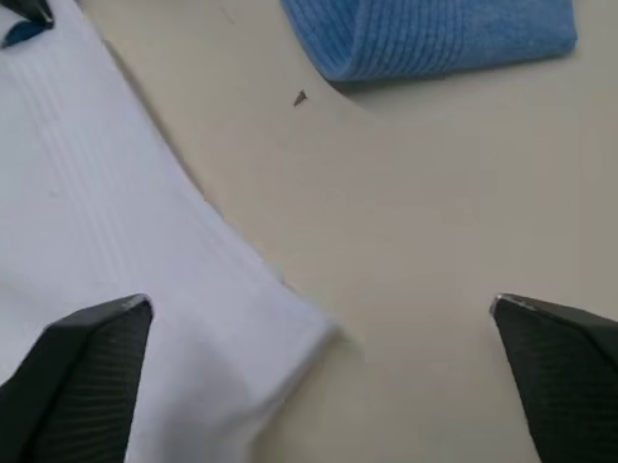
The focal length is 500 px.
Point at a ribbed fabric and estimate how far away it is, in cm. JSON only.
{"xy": [369, 19], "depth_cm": 15.5}
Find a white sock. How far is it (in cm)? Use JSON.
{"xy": [67, 208], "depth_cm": 15.7}
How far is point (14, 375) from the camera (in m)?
0.07
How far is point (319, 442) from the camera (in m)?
0.12
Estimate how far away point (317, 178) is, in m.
0.16
